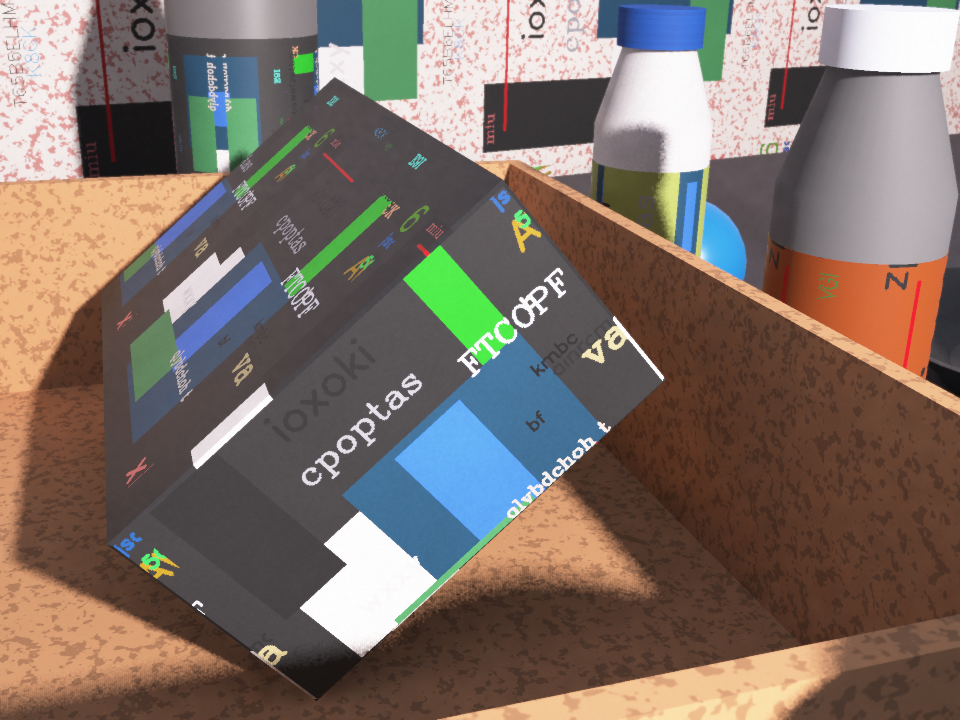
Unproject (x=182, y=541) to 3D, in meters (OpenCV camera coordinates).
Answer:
(-0.056, 0.034, 0.205)

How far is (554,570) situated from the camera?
0.910 feet

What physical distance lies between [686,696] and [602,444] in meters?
0.228

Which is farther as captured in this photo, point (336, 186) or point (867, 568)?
point (336, 186)

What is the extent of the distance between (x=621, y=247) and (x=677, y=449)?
6.3 cm

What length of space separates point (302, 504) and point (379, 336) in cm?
3.6

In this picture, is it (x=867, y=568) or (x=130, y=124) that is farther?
(x=130, y=124)

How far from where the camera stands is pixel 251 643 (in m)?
0.217

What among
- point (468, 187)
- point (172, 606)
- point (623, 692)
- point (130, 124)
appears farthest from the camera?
point (130, 124)

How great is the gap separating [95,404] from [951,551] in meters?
0.275

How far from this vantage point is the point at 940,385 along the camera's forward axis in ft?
1.338

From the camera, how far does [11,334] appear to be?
370 mm

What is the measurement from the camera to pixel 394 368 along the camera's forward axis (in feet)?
0.676

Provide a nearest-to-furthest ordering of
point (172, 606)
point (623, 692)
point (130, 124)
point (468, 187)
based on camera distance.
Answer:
point (623, 692)
point (468, 187)
point (172, 606)
point (130, 124)

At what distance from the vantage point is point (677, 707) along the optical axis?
0.119 metres

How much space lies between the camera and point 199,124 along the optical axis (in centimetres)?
42.8

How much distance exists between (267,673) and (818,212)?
0.540 feet

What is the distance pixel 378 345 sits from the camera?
0.667ft

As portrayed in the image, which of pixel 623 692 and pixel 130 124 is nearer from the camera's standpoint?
pixel 623 692

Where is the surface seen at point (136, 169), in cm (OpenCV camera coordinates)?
(-19.8, -11.0, 62.9)

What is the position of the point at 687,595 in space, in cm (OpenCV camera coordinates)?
(5.1, 5.8, 26.8)

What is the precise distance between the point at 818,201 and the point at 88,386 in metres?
0.255

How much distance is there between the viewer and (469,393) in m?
0.213
